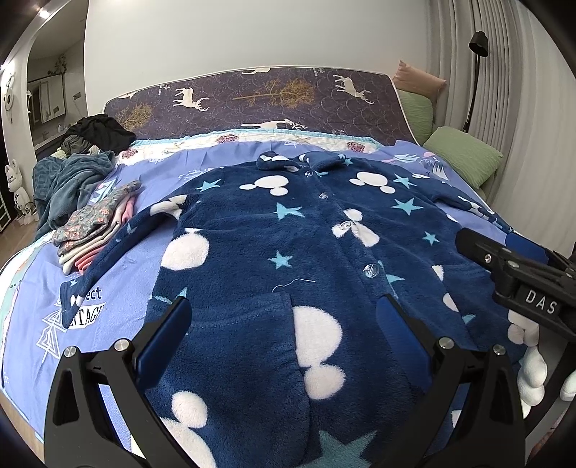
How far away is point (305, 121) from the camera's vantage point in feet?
3.42

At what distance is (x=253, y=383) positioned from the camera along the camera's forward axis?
0.13m

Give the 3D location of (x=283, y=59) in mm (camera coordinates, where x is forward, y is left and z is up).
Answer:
(1094, 18, 1108)

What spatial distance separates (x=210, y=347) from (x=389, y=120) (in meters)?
1.40

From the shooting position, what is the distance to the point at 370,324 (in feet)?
0.54

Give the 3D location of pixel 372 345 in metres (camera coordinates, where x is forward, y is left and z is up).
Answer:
(0.148, -0.067, -0.087)

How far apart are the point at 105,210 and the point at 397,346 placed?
1.839 feet

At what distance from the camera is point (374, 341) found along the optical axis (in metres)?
0.15

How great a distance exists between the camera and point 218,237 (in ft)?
0.85

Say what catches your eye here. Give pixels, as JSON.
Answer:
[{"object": "bed", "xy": [39, 323]}, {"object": "teal blanket", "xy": [68, 183]}]

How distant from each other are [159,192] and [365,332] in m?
0.55

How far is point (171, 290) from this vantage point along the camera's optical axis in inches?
7.75

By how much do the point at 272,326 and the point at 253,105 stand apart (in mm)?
1208

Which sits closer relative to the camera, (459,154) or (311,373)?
(311,373)

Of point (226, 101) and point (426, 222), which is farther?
point (226, 101)

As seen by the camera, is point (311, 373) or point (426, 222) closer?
point (311, 373)

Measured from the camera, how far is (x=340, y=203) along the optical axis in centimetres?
33.0

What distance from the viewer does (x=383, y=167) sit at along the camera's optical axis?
458 mm
